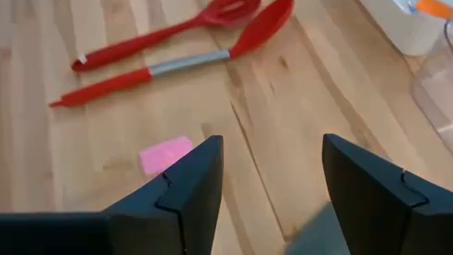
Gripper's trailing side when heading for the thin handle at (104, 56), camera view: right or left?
right

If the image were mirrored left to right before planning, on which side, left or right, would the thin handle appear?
right

